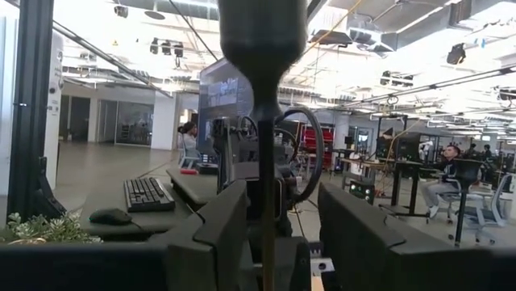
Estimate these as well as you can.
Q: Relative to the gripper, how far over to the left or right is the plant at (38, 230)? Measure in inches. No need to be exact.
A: left by 13
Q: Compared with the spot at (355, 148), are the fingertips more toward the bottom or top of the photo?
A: bottom
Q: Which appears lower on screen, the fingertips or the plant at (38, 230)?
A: the plant at (38, 230)
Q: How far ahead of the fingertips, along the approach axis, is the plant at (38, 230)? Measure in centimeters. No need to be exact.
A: 21
